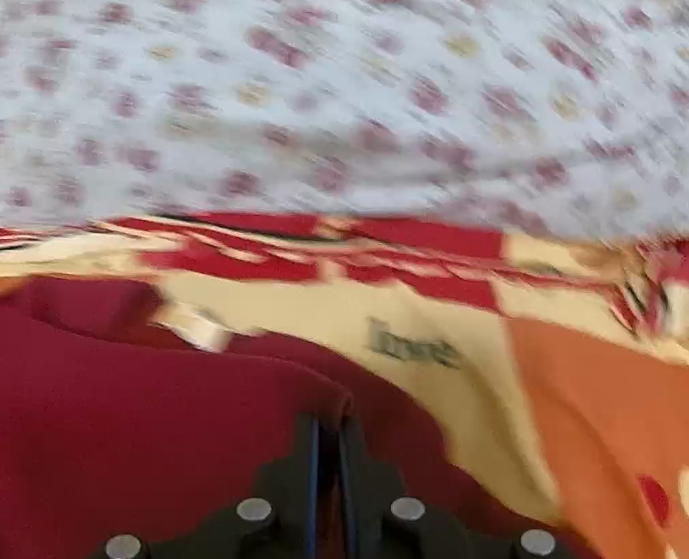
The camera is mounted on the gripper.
<question>With the point at column 628, row 527 as zero, what's the depth of the point at column 88, row 154 in inches? Roughly is fine. Use a full sentence.</question>
<answer>The distance from the camera to the point at column 88, row 154 minus the distance to the point at column 628, row 527 comes out to 8 inches.</answer>
<question>depth of the point at column 653, row 486
Answer in inches. Roughly is fine. Use a full sentence.</question>
<answer>By my estimate, the point at column 653, row 486 is 7 inches from the camera.</answer>
<question>So how far away from us is the point at column 598, row 403 in this picture in inches? Roughly is fine. Use a full sentence.</question>
<answer>The point at column 598, row 403 lies at roughly 8 inches from the camera.</answer>
<question>i need the depth for the point at column 101, row 270
Answer in inches. Roughly is fine. Use a full sentence.</question>
<answer>The distance from the camera to the point at column 101, row 270 is 12 inches.</answer>
<question>Of the two, the point at column 251, row 558 and the point at column 639, row 183, which one is farther back? Use a full sentence.</question>
<answer>Of the point at column 251, row 558 and the point at column 639, row 183, the one sitting further away is the point at column 639, row 183.</answer>
<question>Determine the distance from the point at column 653, row 486 to the point at column 251, row 558. Answer in inches. Roughly is fine. Reply in plain English.</question>
<answer>Straight-line distance, the point at column 653, row 486 to the point at column 251, row 558: 9 inches.</answer>
<question>Estimate, in the real 3D scene, the distance from the point at column 598, row 403 to the point at column 628, row 527. Answer in inches. Roughly is fine. Use a full sentence.</question>
<answer>A straight line from the point at column 598, row 403 to the point at column 628, row 527 would be 3 inches long.</answer>
